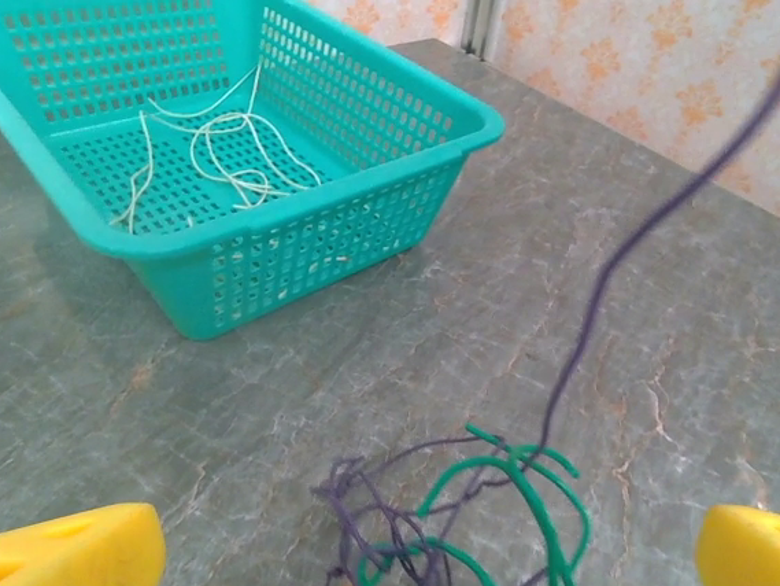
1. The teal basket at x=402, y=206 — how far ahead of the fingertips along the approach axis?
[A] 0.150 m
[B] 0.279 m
[B] 0.279 m
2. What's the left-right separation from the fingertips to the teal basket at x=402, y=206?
0.018 m to the left
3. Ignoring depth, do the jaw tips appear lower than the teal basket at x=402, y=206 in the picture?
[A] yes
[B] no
[A] yes
